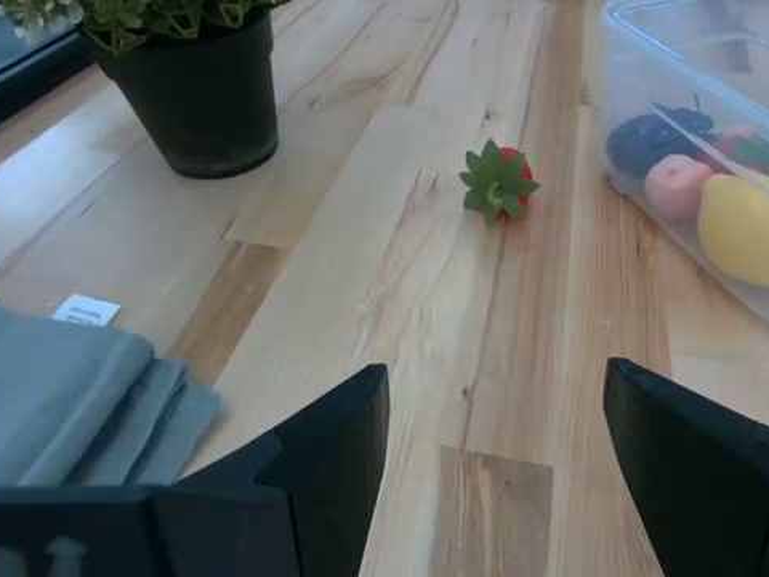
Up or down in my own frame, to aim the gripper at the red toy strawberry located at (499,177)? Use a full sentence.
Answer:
For pointing at the red toy strawberry located at (499,177), the required vertical shift in the gripper's frame is up.
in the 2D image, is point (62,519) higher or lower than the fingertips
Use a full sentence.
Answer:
In the 2D image, point (62,519) appears lower than the fingertips.
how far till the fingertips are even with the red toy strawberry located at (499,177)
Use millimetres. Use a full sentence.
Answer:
Along the gripper's pointing direction, the red toy strawberry located at (499,177) lies ahead of the fingertips by 161 millimetres.
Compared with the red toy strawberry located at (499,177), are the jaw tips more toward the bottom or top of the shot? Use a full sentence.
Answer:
The jaw tips are closer to the bottom edge than the red toy strawberry located at (499,177).
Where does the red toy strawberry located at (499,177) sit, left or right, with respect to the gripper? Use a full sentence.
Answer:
The red toy strawberry located at (499,177) is positioned to the gripper's right.
